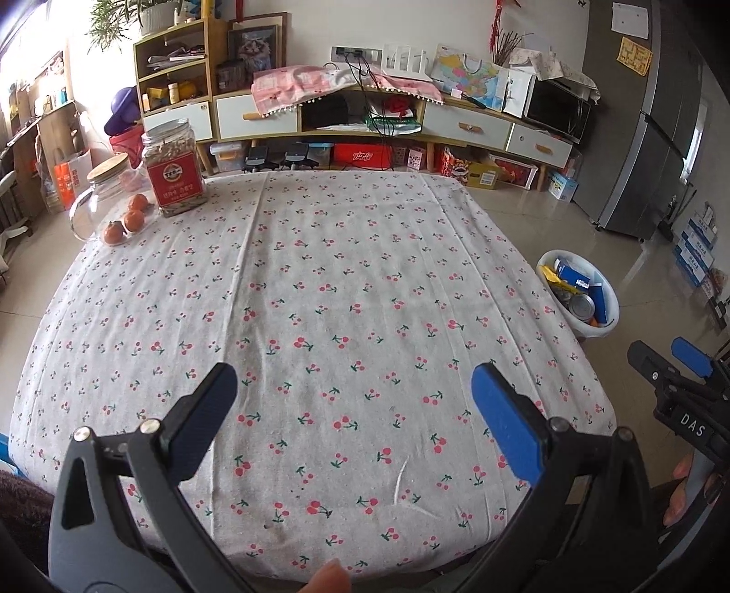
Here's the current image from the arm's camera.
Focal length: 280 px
Looking through the camera, the spot at <175, 187> is about 36.7 cm away.
The 3D distance between the spot at <510, 453> and the spot at <175, 187> comes to 50.0 cm.
In the real scene, the spot at <175, 237> and the spot at <419, 453> are separated by 41.2 cm, point to point.
From where the picture was taken, the spot at <471, 192> is about 121.2 cm away.
Of the two, the spot at <510, 453> and the spot at <419, 453>, the one nearest the camera is the spot at <510, 453>.
